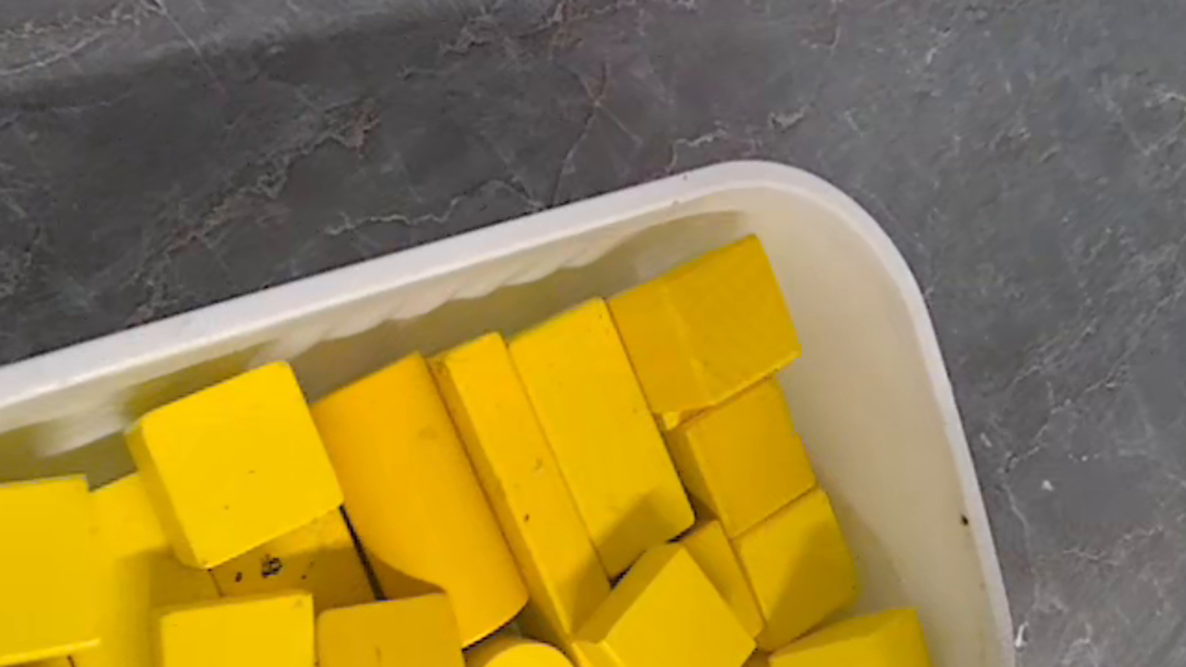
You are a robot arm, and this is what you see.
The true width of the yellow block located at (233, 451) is 3.2 cm.
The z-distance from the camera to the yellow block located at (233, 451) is 23.8 cm.
